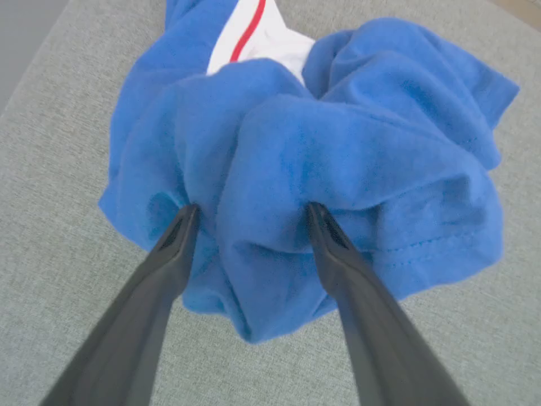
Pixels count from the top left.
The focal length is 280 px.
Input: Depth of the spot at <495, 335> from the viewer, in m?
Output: 0.180 metres
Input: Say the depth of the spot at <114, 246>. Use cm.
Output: 14.9 centimetres
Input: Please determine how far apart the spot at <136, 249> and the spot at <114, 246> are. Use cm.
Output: 1.3 centimetres
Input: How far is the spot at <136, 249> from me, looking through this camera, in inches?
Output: 5.9 inches
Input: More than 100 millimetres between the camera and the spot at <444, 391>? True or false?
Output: false
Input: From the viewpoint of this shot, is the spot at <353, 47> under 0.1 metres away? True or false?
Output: false
